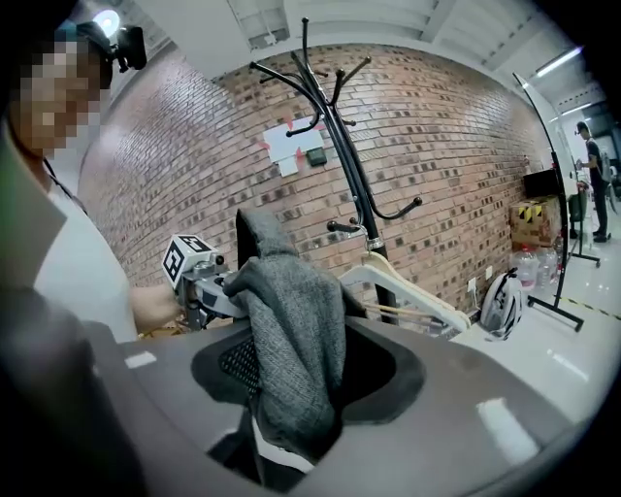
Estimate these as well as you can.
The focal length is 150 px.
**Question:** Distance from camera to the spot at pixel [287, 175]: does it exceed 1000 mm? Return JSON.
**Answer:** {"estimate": false}

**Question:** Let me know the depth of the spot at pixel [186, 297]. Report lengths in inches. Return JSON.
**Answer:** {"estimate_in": 7.5}

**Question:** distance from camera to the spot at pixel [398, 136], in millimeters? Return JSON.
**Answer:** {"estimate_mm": 653}

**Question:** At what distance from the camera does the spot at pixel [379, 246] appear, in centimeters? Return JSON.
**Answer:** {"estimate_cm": 35.2}

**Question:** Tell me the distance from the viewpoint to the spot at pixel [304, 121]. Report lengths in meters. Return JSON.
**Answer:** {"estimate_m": 0.674}

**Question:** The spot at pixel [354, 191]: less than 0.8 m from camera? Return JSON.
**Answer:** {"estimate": true}

